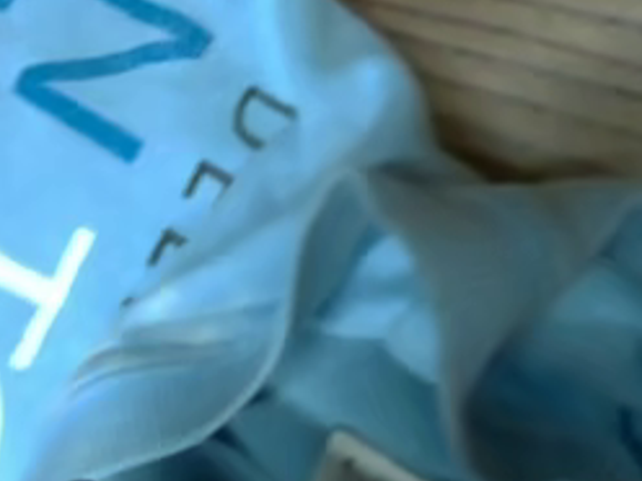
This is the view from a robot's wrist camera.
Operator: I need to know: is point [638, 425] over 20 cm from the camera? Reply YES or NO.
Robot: NO
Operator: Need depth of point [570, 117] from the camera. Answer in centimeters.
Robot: 17.7 cm
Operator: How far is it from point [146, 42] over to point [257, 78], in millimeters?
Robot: 24 mm
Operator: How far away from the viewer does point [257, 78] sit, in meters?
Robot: 0.168 m
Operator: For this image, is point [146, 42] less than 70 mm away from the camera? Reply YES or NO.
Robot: NO
